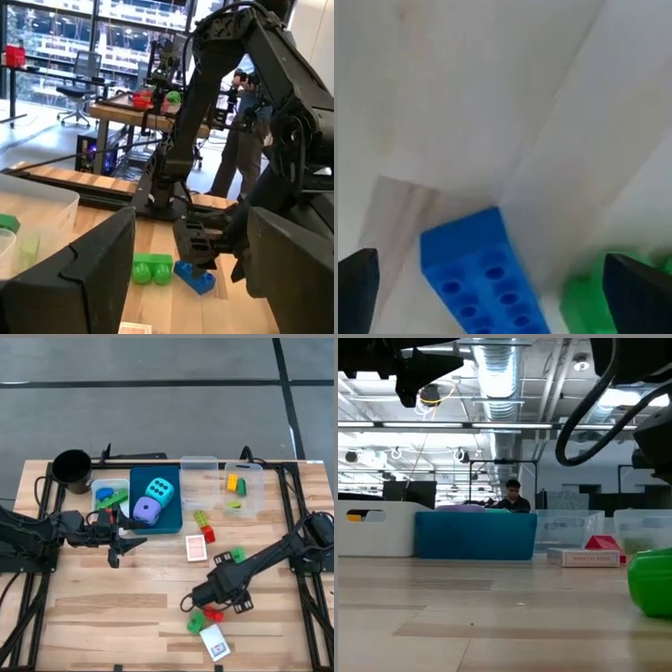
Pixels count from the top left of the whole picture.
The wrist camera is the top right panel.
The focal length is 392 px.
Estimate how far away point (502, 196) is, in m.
0.142
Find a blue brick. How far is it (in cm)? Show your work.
Position in the image: (483, 281)
Edge pixels: (444, 303), (522, 270)
Apparent span = √((522 - 444)² + (303 - 270)²) = 85 px
Physical span ≈ 3.1 cm
Distance = focal length × physical span / apparent span = 392 × 3.1 / 85 = 14.3 cm
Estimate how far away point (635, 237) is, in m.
0.162
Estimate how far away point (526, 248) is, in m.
0.160
